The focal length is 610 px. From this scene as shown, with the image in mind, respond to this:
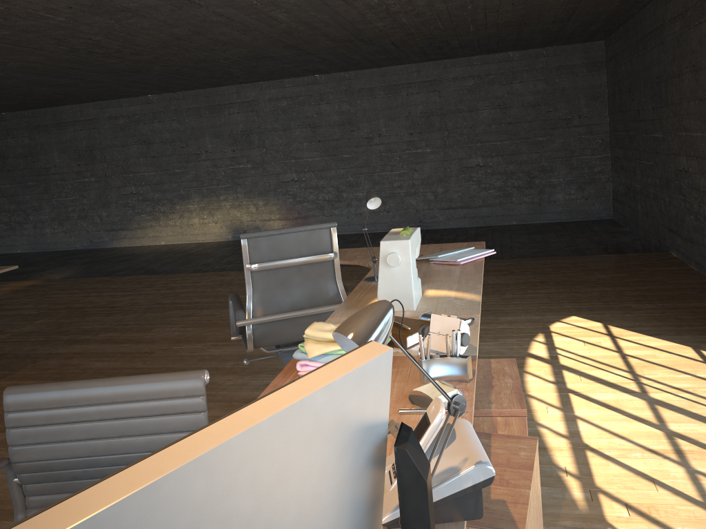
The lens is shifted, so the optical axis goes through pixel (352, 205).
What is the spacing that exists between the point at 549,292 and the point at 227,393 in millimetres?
2818

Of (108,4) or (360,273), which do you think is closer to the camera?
(108,4)

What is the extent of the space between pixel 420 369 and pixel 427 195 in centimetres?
879

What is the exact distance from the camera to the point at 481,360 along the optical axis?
83.3 inches

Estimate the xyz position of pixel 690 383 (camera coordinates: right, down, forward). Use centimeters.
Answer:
(171, 90, 309)

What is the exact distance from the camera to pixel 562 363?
11.5ft

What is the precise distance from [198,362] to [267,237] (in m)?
1.77

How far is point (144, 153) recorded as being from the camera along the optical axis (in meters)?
10.6

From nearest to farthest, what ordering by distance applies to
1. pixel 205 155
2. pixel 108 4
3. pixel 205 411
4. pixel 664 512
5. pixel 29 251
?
pixel 205 411
pixel 664 512
pixel 108 4
pixel 205 155
pixel 29 251

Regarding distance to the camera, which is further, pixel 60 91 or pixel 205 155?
pixel 205 155

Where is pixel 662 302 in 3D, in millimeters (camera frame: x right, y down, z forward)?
(2278, 712, 4482)

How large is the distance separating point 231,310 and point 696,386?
2350mm

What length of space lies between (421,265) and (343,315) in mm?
844

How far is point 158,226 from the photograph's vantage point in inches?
421

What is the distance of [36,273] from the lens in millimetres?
8889

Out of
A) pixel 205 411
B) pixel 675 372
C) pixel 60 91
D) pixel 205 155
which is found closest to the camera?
pixel 205 411

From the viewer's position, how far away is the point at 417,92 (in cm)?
943

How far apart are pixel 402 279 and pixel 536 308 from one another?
2746 mm

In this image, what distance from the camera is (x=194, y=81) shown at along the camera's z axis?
913 centimetres

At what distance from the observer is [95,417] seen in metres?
1.43

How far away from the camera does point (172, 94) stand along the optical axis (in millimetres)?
10350

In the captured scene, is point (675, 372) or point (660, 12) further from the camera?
point (660, 12)

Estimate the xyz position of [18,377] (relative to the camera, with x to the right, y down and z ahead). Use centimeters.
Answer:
(-226, 117, 411)
